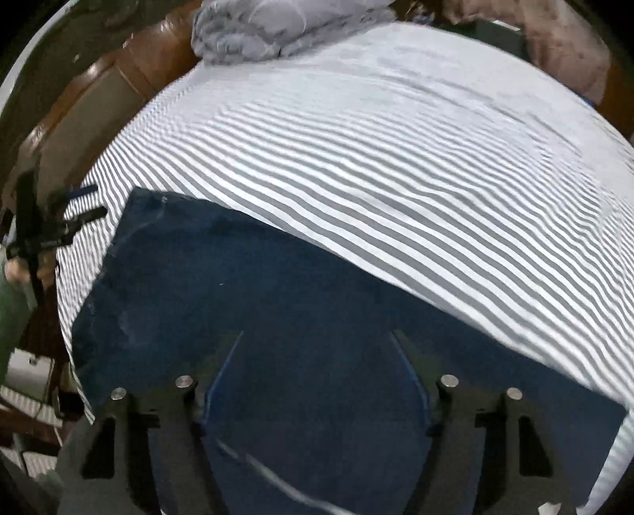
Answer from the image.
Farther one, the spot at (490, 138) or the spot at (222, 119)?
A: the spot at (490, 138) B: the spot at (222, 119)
B
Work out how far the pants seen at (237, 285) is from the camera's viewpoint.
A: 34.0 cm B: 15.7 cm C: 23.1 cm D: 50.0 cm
C
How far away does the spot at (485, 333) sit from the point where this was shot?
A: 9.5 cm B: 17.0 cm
B
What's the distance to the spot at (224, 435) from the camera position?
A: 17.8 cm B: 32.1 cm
A
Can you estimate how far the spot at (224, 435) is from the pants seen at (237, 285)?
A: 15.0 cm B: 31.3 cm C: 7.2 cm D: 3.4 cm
A
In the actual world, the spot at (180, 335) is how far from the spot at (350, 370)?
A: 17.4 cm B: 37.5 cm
A
